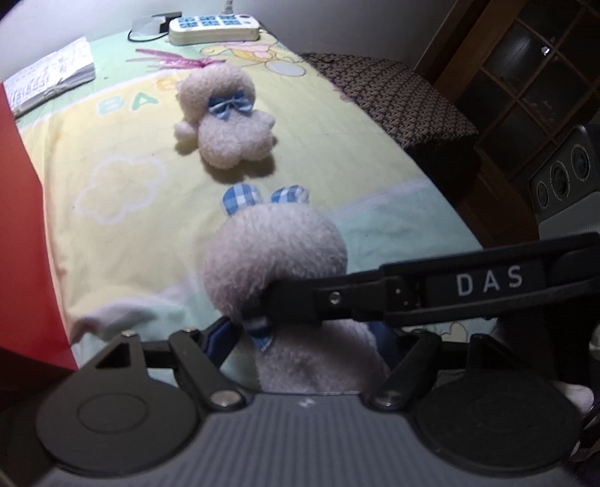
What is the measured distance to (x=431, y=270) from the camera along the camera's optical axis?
0.248 feet

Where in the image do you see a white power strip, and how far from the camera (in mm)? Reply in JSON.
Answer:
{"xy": [213, 27], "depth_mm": 358}

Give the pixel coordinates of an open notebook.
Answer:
(49,75)

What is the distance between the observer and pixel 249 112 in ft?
0.792

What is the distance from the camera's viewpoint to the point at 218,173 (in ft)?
0.810

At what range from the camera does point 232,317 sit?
12.3 centimetres

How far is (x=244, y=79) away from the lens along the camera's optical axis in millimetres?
236

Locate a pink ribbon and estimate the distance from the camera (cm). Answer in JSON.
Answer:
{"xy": [173, 60], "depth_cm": 32.7}

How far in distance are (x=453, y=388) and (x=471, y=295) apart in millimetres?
27

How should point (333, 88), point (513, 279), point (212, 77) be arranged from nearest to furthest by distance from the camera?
point (513, 279)
point (212, 77)
point (333, 88)

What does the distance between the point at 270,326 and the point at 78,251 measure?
178mm

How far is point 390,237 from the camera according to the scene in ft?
0.884

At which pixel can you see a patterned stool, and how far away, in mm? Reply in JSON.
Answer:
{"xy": [394, 97], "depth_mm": 739}

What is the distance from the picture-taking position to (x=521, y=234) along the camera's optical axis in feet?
3.679

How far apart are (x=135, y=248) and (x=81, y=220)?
66 millimetres

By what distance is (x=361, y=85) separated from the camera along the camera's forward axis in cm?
71.2

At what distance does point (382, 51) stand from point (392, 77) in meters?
0.183

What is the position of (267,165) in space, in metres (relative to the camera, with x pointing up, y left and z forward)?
(0.083, 0.042, 0.269)

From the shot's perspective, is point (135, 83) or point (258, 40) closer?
point (135, 83)

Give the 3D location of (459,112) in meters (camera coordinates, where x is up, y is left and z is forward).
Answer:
(0.548, -0.602, 0.903)

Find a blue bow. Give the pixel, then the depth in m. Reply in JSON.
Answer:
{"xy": [224, 116], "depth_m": 0.231}

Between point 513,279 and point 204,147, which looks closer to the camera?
point 513,279
